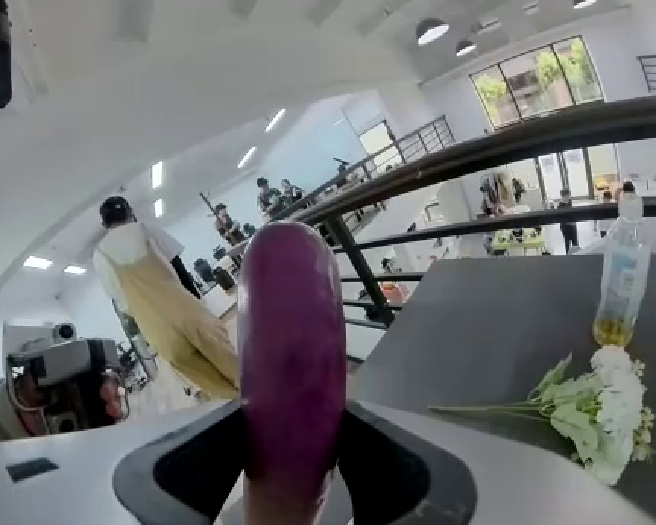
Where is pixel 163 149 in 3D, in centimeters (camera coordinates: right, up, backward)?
(-150.6, 113.1, -175.9)

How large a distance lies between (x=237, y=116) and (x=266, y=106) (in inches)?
17.53

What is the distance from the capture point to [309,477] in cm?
6.5

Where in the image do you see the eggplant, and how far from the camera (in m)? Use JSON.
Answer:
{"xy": [290, 364], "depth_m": 0.069}

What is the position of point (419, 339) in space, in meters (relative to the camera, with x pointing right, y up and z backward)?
(0.190, -0.151, -0.441)

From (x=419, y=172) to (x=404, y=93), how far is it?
579.0 centimetres

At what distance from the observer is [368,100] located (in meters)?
4.576

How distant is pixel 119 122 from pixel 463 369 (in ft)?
9.214

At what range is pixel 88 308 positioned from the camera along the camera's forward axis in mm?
3886

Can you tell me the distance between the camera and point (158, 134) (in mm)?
1723

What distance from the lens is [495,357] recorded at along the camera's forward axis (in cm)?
32.0

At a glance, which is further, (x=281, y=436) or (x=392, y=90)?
(x=392, y=90)

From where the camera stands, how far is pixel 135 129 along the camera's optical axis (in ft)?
5.144

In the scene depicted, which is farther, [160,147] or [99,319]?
[99,319]

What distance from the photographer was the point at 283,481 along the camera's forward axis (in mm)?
63

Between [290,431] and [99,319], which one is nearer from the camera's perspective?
[290,431]

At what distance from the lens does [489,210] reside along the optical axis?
6255 mm

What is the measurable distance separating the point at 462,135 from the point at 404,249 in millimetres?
4295
